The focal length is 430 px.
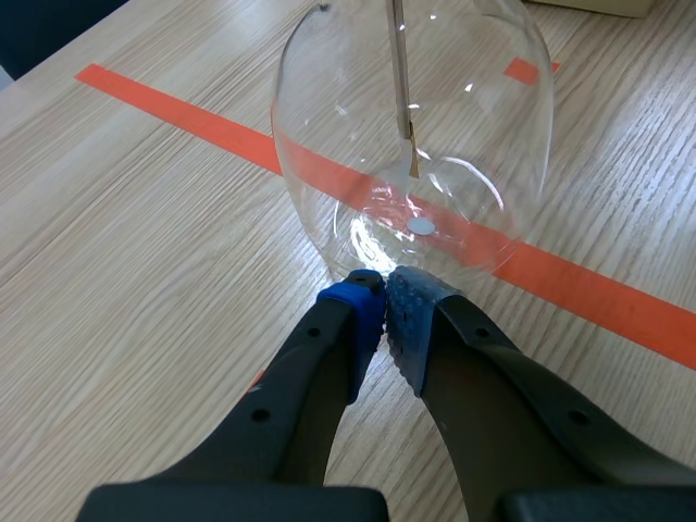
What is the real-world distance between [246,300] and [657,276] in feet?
0.532

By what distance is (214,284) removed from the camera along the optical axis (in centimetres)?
19.8

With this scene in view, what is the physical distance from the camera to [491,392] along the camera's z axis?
0.079 meters

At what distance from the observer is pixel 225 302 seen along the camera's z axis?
0.191 m

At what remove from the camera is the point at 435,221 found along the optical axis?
185 mm

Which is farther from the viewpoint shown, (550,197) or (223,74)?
(223,74)

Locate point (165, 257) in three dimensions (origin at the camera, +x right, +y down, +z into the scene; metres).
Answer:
(-0.093, -0.006, 0.214)

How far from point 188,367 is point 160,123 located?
0.180 meters

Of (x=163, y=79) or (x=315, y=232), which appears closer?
(x=315, y=232)

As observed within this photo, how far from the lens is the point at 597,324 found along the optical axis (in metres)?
0.150

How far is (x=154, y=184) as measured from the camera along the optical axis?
0.247m

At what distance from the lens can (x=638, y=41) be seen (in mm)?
221

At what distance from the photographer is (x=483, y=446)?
8.4 centimetres

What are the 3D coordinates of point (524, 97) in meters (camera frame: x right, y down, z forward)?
(0.089, -0.089, 0.218)

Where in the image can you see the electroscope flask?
[413,131]

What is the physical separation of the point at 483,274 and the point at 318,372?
111 millimetres

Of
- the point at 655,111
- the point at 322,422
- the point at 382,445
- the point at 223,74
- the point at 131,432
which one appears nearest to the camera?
the point at 322,422

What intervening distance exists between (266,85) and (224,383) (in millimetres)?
196
